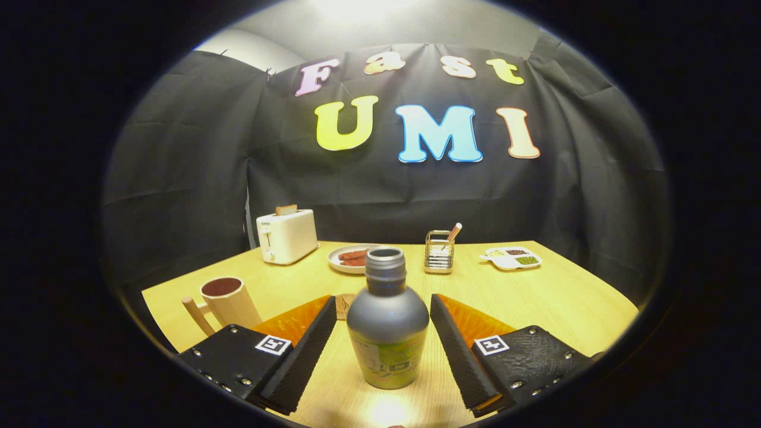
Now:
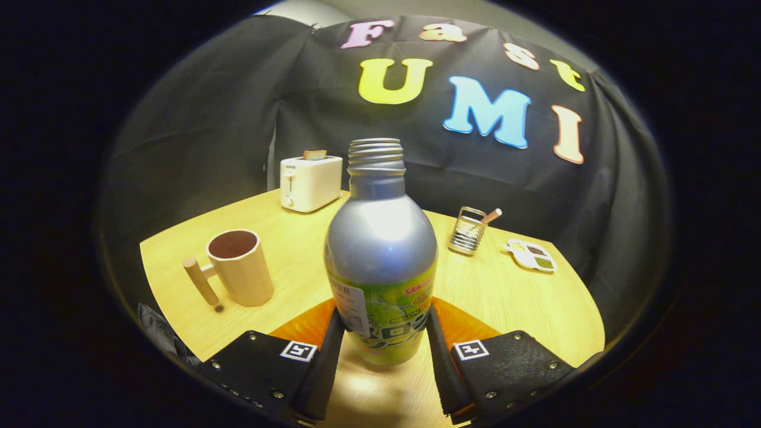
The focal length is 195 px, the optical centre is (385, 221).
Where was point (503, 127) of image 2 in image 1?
[455, 145]
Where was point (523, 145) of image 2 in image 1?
[478, 157]
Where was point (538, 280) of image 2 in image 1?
[526, 278]
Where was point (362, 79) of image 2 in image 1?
[318, 128]
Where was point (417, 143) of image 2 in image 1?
[379, 184]
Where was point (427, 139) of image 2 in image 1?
[387, 177]
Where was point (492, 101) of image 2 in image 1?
[439, 122]
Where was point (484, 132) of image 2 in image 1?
[438, 155]
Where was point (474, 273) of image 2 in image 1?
[454, 288]
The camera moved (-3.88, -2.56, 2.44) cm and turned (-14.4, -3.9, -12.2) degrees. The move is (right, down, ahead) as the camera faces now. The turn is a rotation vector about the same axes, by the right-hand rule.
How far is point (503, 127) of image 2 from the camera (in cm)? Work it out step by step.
Same point in image 1: (455, 145)
Lens distortion: too large to triangulate
Estimated depth ≈ 50.7 cm
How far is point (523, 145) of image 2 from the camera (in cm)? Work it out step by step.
Same point in image 1: (478, 157)
Lens distortion: too large to triangulate
Estimated depth ≈ 50.2 cm
